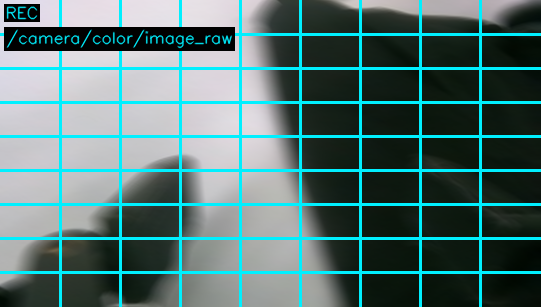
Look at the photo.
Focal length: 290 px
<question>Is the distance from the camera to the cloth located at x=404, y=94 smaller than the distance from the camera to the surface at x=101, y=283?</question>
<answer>No</answer>
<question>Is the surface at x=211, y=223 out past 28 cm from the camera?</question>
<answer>No</answer>
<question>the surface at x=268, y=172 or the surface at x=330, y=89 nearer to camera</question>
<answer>surface at x=268, y=172</answer>
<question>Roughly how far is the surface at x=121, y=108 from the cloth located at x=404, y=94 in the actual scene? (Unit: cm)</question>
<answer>18.4</answer>
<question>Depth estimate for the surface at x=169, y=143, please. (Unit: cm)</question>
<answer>14.6</answer>
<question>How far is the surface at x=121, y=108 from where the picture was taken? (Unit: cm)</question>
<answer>14.8</answer>
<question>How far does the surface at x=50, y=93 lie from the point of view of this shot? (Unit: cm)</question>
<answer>14.3</answer>
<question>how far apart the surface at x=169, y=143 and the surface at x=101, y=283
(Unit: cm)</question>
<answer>10.0</answer>
